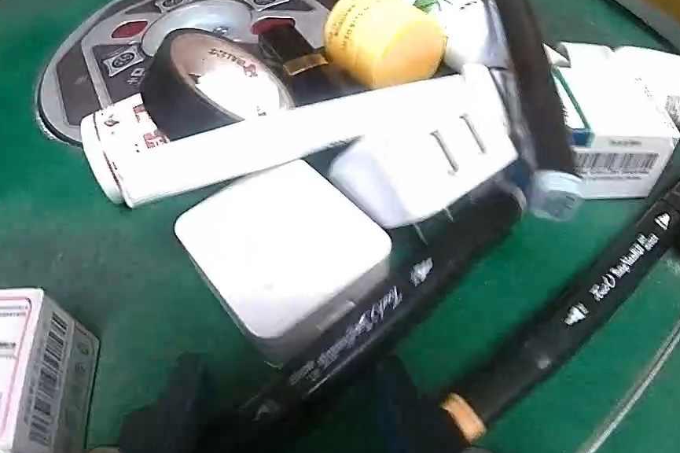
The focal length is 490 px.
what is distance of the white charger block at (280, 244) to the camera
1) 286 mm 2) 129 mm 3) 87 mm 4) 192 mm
2
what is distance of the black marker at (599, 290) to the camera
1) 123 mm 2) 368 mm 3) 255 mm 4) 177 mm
1
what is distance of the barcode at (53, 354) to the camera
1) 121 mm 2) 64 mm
1
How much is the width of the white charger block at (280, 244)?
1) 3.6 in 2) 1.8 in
2
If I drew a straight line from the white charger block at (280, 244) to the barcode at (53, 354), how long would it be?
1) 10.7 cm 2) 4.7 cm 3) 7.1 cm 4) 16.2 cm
3
